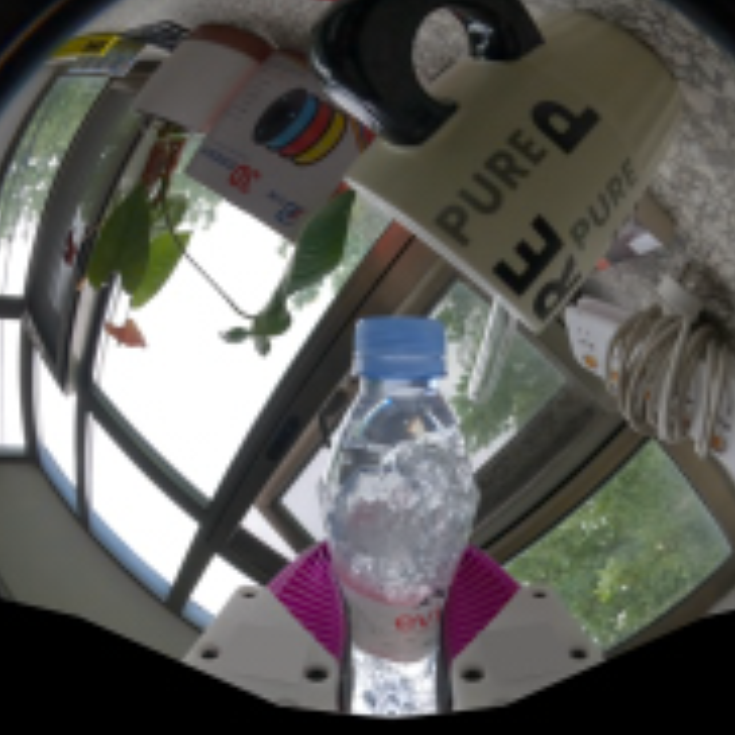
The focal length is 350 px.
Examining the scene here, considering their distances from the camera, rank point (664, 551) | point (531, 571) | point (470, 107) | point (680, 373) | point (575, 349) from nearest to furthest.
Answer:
point (470, 107), point (680, 373), point (575, 349), point (664, 551), point (531, 571)

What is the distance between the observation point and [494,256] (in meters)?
0.081

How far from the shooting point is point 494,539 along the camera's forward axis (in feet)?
2.263

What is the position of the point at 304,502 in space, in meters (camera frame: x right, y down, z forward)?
(-0.200, 0.416, 1.033)

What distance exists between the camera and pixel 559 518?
69.4cm

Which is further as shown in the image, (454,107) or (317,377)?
(317,377)

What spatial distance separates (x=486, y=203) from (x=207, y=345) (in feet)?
2.888

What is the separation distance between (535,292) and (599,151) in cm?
4.9

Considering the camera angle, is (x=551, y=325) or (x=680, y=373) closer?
(x=680, y=373)

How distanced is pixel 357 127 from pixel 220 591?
1654 millimetres

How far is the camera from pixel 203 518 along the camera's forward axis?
39.29 inches

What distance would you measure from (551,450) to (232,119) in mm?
802

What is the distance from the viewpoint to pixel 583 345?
12.96 inches

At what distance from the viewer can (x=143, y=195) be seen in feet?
1.149

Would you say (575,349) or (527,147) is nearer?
(527,147)

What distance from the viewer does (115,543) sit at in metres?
1.345

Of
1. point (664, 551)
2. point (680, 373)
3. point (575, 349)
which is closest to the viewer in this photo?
point (680, 373)

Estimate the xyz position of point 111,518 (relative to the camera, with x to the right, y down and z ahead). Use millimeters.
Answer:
(-1327, 717, 1293)

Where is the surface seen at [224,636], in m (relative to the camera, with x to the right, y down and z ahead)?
(-0.041, 0.071, 0.068)

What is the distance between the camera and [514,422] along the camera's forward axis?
0.703 metres

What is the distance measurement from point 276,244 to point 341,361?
12.59 inches

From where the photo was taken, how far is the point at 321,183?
332 mm

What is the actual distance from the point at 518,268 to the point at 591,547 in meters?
0.824
